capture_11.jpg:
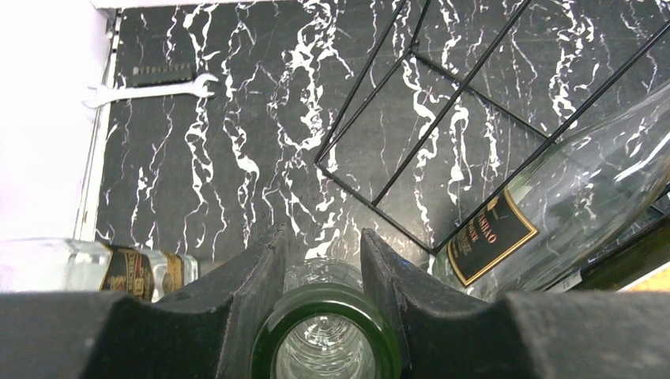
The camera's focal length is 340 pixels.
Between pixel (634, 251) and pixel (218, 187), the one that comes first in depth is pixel (634, 251).
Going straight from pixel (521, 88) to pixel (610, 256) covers 232 mm.
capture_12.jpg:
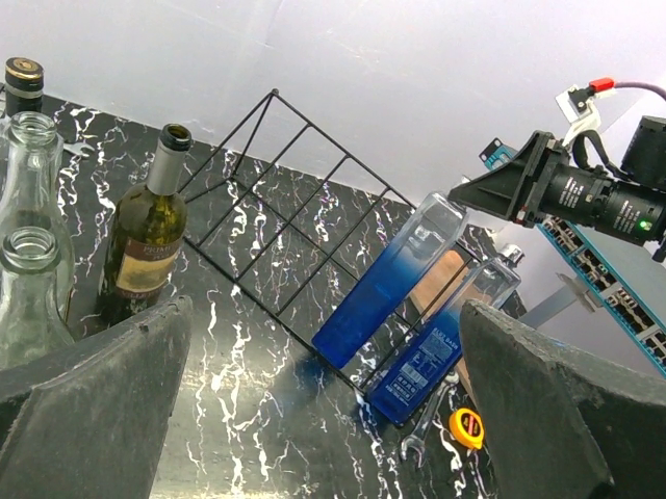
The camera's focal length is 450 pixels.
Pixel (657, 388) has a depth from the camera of 77 mm.
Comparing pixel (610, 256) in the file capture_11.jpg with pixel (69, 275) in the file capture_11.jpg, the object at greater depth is pixel (610, 256) in the file capture_11.jpg.
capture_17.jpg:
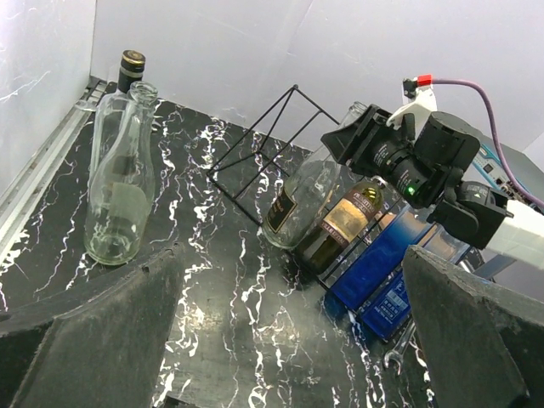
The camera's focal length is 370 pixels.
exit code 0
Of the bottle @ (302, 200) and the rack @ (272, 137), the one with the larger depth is the rack.
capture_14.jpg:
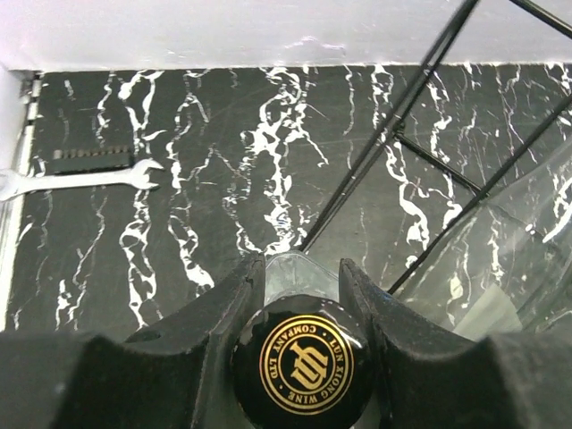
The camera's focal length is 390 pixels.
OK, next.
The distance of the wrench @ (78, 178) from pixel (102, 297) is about 124 mm.
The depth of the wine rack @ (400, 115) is 413 mm.
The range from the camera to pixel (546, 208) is 212 mm.
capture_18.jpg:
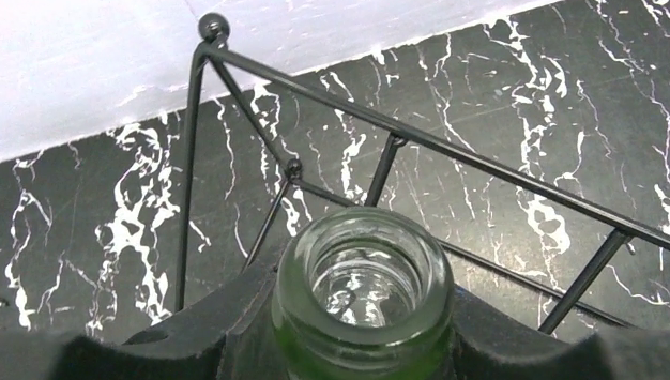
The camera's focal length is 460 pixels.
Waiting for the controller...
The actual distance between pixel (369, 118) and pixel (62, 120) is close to 313 mm.
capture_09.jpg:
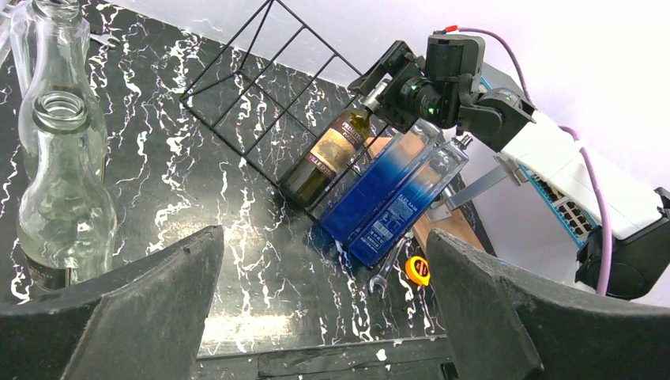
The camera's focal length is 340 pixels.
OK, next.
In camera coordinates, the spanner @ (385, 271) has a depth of 704 mm.
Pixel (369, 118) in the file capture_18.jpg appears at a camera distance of 167 mm.
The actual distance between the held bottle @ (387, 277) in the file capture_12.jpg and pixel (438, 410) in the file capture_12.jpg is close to 292 mm.
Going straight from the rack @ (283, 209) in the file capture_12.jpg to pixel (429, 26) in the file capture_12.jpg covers 430 mm.
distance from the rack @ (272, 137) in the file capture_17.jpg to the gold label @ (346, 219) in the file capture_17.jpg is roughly 421 mm
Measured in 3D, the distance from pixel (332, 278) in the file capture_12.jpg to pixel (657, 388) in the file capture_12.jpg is 749 mm.
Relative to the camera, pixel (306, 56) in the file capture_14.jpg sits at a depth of 426 mm.
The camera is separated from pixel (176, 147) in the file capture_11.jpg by 412 mm.
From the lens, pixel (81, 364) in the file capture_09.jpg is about 65 mm away.
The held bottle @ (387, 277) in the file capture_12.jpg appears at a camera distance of 583 mm.
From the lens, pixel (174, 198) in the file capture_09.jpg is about 555 mm away.
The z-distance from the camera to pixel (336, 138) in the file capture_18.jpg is 379 mm.
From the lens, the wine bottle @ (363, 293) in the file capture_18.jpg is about 120 mm away.
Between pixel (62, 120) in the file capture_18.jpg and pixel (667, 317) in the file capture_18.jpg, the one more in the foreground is pixel (667, 317) in the file capture_18.jpg.
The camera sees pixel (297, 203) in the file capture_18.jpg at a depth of 369 mm.
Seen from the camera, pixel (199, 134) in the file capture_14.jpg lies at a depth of 416 mm.
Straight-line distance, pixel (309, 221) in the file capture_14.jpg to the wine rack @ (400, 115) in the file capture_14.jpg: 154 mm.
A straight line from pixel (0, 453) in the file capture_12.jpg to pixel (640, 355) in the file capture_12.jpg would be 1020 mm long.
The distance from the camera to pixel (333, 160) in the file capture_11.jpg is 404 mm.
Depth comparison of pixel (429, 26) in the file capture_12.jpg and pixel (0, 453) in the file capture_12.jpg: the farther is pixel (429, 26) in the file capture_12.jpg.
